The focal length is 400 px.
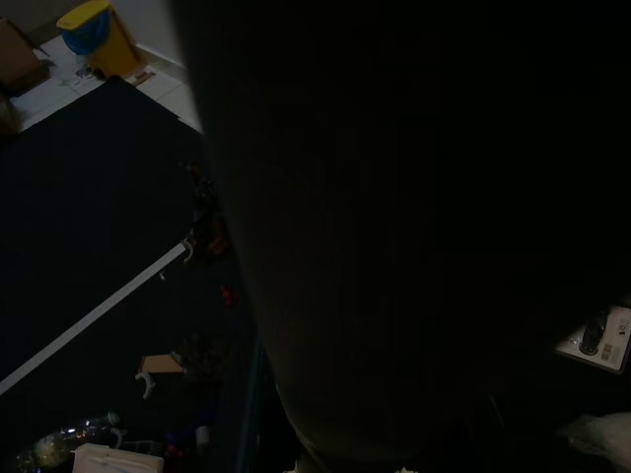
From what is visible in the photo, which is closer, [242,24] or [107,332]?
[242,24]

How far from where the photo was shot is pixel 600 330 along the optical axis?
25.92 inches

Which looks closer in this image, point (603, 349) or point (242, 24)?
point (242, 24)

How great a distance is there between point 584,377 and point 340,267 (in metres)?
0.774

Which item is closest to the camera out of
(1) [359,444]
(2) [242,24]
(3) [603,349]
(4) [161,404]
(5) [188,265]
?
(2) [242,24]

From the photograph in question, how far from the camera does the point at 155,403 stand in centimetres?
78.8

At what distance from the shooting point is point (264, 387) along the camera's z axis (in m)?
0.068

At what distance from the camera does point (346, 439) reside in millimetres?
67

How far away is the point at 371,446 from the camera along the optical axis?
0.067m

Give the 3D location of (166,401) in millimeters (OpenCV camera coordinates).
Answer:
(-299, 333, 786)

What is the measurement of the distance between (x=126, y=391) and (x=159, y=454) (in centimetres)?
17.5

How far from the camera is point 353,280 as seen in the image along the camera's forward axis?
0.142ft

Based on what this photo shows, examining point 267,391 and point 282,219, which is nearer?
point 282,219

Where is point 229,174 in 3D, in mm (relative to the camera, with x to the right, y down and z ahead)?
(-9, -6, 42)

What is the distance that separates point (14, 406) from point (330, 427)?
42.47 inches

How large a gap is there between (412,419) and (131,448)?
0.837 metres

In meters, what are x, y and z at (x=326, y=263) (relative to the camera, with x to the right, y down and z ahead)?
(0.001, 0.003, 0.043)

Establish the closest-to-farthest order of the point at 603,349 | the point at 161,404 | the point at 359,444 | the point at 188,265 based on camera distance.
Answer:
the point at 359,444 → the point at 603,349 → the point at 161,404 → the point at 188,265

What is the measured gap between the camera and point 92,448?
71.7 cm

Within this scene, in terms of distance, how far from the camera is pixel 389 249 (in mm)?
40

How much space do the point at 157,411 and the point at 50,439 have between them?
19.6cm

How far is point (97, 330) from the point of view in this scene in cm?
92.7

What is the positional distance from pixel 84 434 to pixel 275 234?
3.010ft
